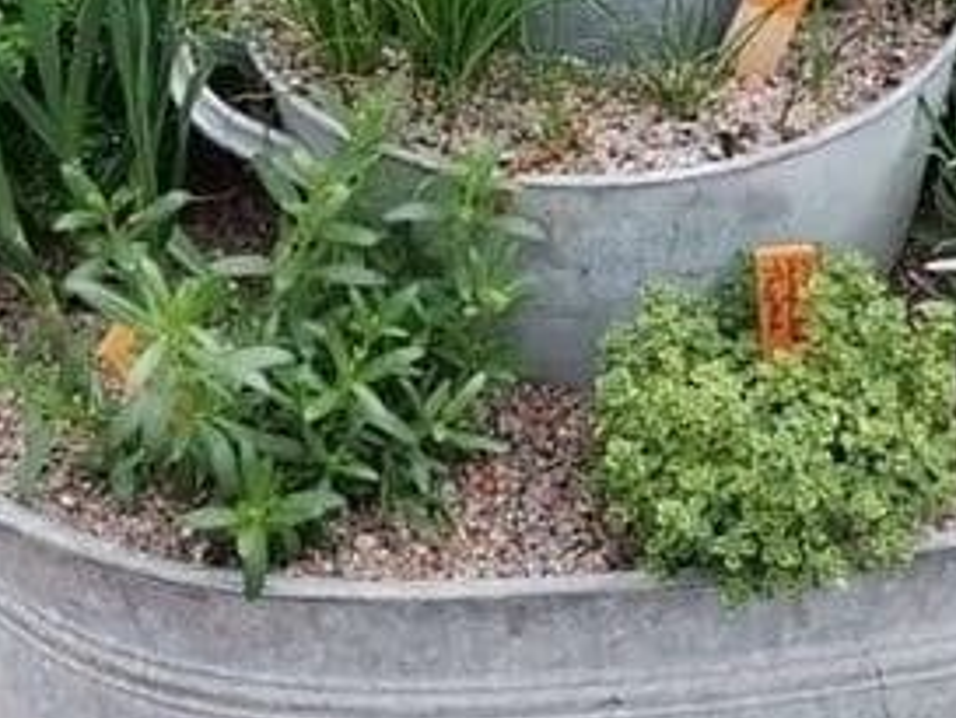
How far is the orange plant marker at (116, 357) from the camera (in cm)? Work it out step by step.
Opposite edges: (126, 325), (107, 378)
True size parallel to the image plane ≈ 4.4 cm
Size in the image = √((126 - 107)² + (378 - 325)²) = 56 px
Focal length ≈ 3050 px
Distance = focal length · true size / size in the image = 3050 · 4.4 / 56 = 239.6 cm
